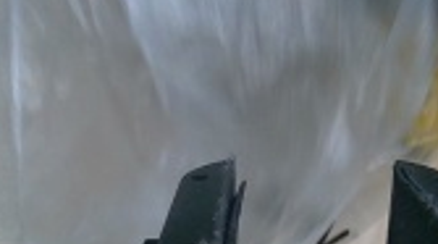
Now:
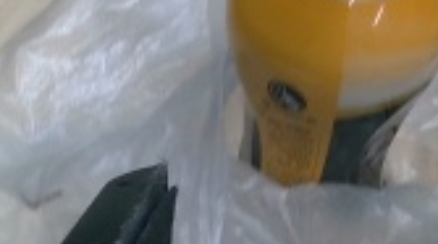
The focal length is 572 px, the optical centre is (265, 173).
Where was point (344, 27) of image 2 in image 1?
out of view
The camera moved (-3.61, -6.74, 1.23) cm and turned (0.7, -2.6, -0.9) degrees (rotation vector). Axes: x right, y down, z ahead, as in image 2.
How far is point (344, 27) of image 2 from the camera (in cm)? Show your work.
In image 1: out of view, so can't triangulate
Estimated depth ≈ 12.5 cm
